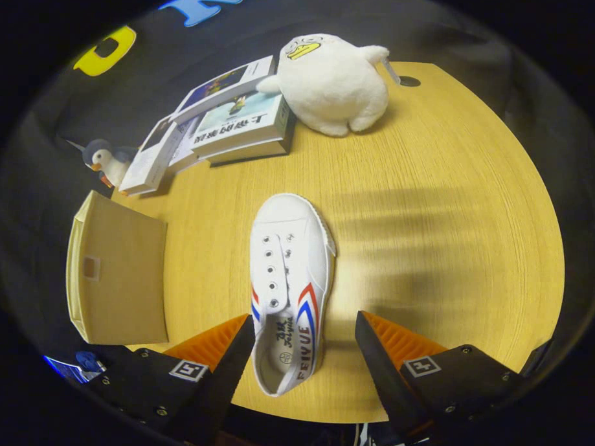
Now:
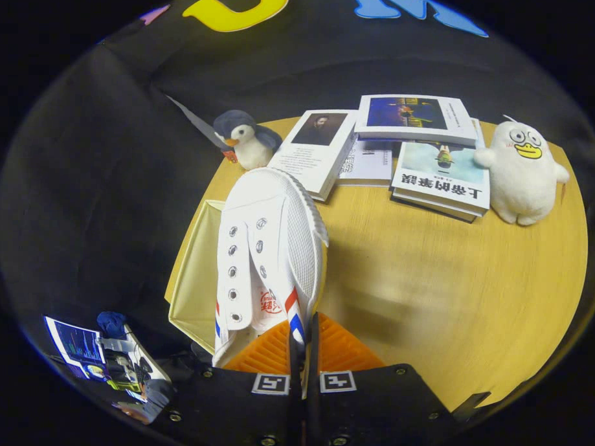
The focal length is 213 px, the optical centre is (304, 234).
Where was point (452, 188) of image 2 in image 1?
[235, 125]
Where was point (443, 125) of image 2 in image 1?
[238, 81]
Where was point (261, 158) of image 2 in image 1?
[121, 173]
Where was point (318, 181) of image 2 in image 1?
[145, 174]
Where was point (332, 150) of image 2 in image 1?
[160, 144]
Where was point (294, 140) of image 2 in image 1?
[143, 148]
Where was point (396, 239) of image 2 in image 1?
[213, 200]
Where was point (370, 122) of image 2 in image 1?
[183, 107]
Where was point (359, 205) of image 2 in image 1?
[187, 183]
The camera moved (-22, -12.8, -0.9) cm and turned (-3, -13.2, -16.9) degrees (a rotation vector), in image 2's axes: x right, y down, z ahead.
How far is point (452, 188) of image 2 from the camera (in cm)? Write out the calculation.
Match in image 1: (235, 125)
Lens distortion: too large to triangulate
Depth ≈ 27.9 cm
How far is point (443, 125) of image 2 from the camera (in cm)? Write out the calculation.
Match in image 1: (238, 81)
Lens distortion: too large to triangulate
Depth ≈ 29.1 cm
